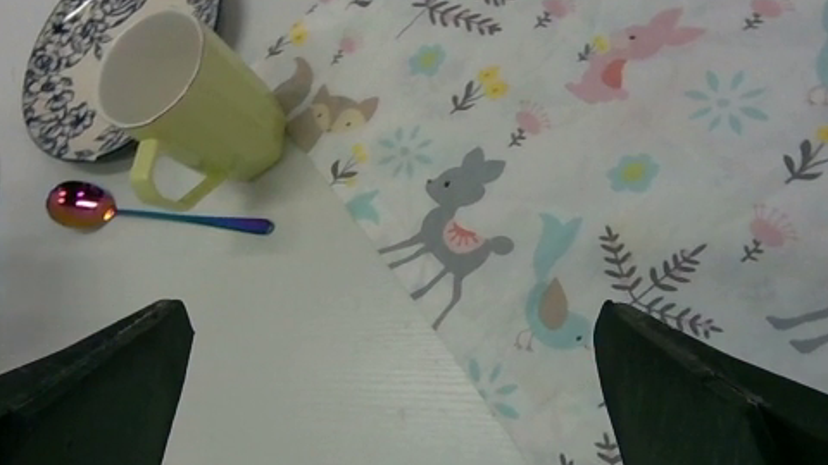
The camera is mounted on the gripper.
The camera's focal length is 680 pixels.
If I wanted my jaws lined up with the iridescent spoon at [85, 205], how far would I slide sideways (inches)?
Roughly 9.3 in to the left.
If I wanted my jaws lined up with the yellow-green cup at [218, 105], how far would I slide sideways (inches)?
Roughly 4.0 in to the left.
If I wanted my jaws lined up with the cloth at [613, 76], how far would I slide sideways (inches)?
Roughly 5.1 in to the right.
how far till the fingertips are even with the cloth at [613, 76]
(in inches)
Still 9.4 in.
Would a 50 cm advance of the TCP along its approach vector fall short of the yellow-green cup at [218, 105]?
No
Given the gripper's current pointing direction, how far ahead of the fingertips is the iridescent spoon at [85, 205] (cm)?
The iridescent spoon at [85, 205]: 26.8 cm.
